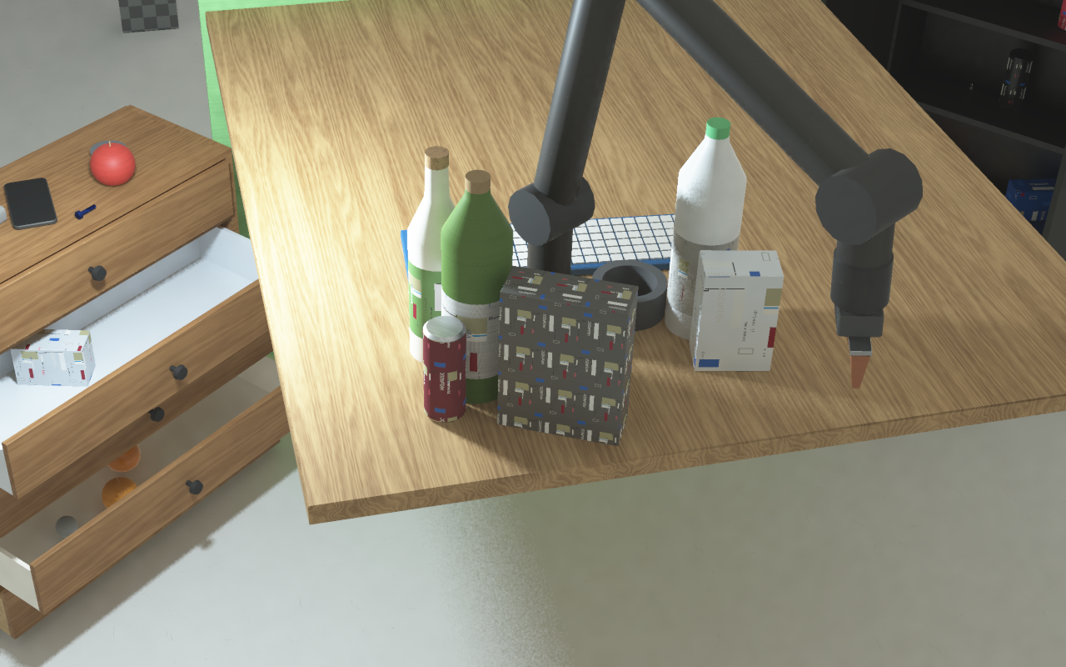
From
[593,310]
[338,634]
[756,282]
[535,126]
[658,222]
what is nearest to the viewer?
[593,310]

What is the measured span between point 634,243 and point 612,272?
11.9 centimetres

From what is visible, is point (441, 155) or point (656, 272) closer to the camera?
point (441, 155)

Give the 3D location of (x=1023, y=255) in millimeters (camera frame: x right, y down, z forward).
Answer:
(729, -116, 2345)

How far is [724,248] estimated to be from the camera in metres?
2.064

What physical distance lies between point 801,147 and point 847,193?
0.076 meters

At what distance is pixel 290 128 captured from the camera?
2587 millimetres

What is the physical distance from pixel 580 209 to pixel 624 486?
1329 mm

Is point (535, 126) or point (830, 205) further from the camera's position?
point (535, 126)

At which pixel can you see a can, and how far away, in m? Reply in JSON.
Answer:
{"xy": [445, 368], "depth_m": 1.936}

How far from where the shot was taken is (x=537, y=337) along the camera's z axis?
1897 millimetres

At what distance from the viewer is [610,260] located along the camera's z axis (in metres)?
2.276

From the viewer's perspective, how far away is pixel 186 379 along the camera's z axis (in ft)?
9.218

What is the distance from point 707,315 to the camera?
2.039 m

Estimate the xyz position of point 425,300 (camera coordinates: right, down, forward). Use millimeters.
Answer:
(-137, -42, 2027)

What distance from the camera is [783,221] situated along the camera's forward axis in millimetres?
2402

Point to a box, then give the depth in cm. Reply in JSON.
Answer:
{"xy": [565, 354], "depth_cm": 190.2}

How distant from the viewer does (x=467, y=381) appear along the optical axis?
2.004 metres

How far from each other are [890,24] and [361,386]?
1.983 m
